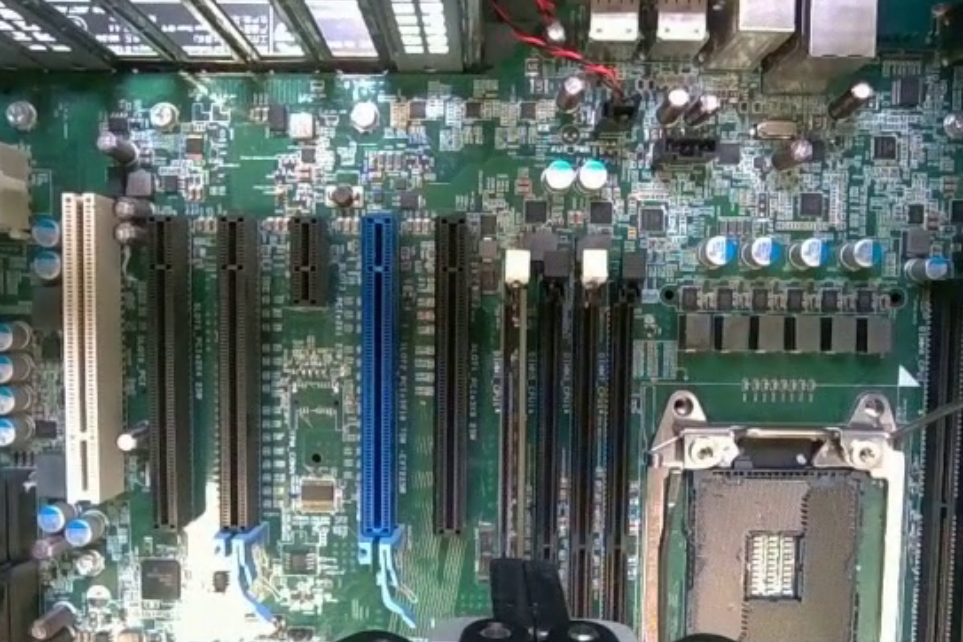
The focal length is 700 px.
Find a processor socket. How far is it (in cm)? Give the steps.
Position in the image: (782, 555)
Opposite edges: (643, 536), (904, 539)
Apparent span = sqrt((904 - 643)^2 + (539 - 536)^2) = 261 px
True span ≈ 7.8 cm
Distance from the camera = focal length * true span / apparent span = 700 * 7.8 / 261 = 20.9 cm
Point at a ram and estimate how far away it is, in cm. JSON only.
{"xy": [520, 412], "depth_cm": 20.3}
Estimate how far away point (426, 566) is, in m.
0.21
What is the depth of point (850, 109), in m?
0.19
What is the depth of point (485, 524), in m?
0.21
